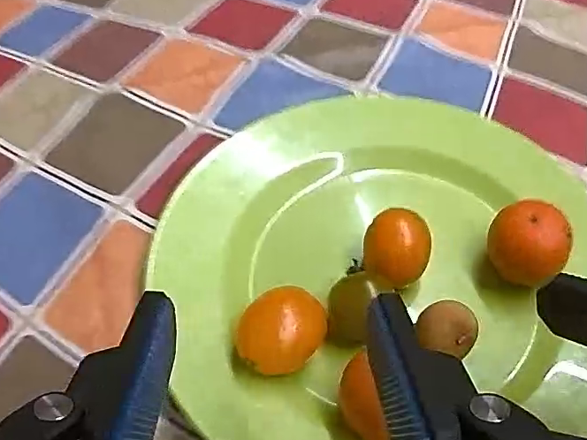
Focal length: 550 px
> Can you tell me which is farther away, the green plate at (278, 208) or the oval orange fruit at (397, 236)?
the green plate
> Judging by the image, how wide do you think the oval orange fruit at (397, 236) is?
3.0 centimeters
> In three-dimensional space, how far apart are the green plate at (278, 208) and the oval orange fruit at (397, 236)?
6.5 centimeters
